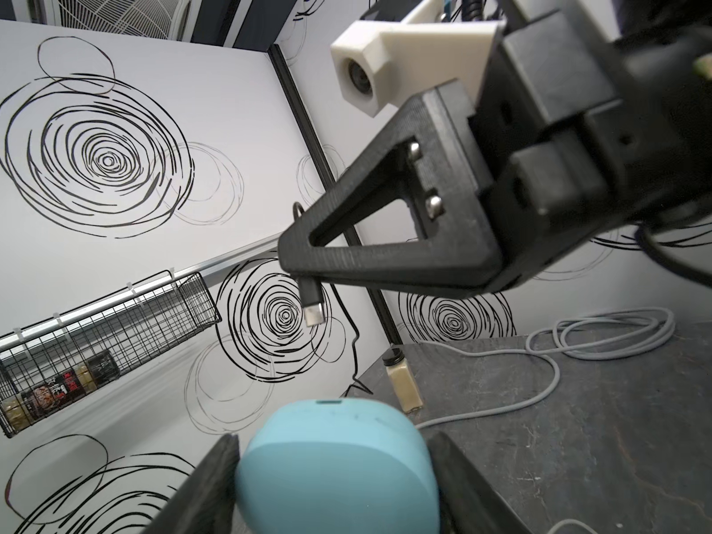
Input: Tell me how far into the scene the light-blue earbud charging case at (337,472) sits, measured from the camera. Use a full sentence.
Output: The light-blue earbud charging case at (337,472) appears at a camera distance of 7.4 centimetres.
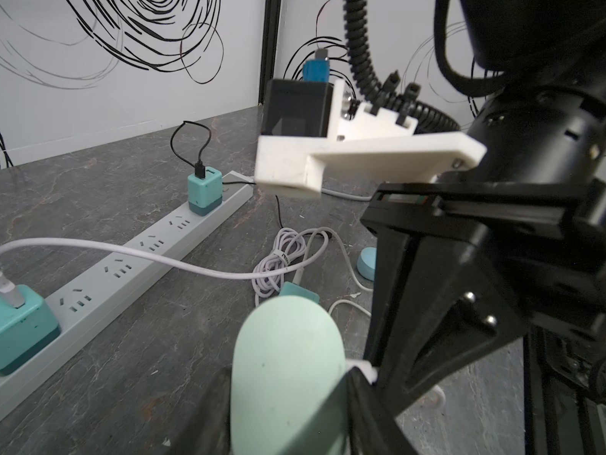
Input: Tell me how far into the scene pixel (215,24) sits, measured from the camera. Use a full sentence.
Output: Pixel (215,24) appears at a camera distance of 58.8 centimetres.
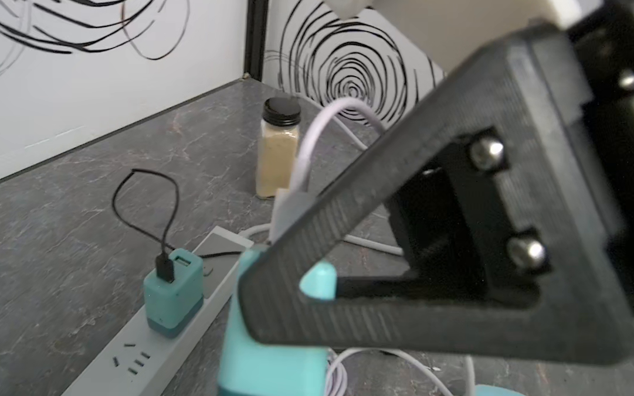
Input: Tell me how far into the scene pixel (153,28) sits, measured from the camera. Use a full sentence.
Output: Pixel (153,28) appears at a camera distance of 55.4 centimetres.
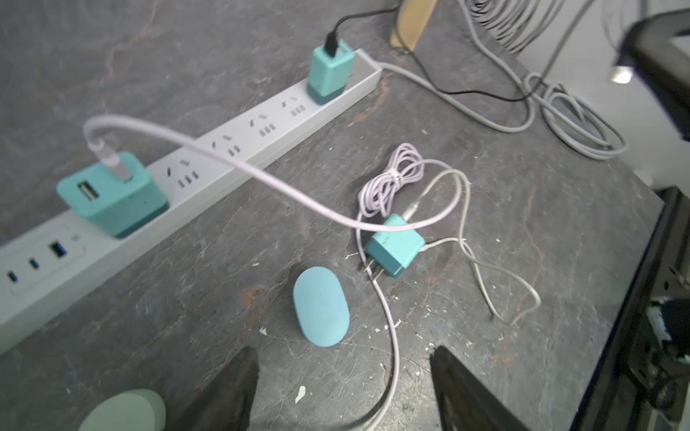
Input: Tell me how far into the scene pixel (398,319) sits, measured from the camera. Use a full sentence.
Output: Pixel (398,319) appears at a camera distance of 22.9 centimetres.
